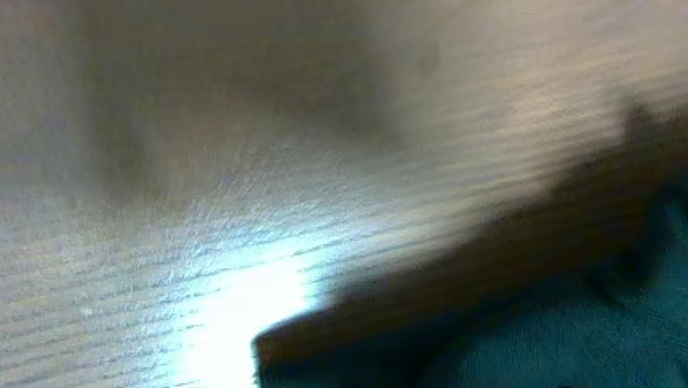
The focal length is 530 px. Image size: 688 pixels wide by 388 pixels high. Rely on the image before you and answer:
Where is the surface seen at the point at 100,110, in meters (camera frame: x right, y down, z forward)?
(-0.058, -0.020, 0.131)

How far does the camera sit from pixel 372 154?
0.474 ft

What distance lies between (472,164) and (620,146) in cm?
5.0

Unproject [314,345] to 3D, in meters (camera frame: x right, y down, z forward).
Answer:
(-0.008, 0.044, 0.150)

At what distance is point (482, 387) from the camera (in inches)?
5.26

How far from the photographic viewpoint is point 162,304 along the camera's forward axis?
14.0cm

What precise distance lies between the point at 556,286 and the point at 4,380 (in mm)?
152

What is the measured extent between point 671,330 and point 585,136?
0.199 ft

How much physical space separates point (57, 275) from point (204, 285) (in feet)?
0.116

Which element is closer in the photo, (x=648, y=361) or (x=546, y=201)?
(x=648, y=361)

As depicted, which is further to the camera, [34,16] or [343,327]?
[343,327]

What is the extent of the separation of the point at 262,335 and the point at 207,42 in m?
0.078

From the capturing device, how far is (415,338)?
15.3cm

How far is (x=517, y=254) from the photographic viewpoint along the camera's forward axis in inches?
6.22

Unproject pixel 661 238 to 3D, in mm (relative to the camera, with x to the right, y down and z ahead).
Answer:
(89, 12, 140)

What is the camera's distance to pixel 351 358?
150 mm

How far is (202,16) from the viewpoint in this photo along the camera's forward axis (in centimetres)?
13.2

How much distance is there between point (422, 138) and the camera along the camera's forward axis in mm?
146

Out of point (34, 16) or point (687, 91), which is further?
point (687, 91)

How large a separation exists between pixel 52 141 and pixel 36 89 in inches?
0.47

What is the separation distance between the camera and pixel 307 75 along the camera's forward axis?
0.453ft
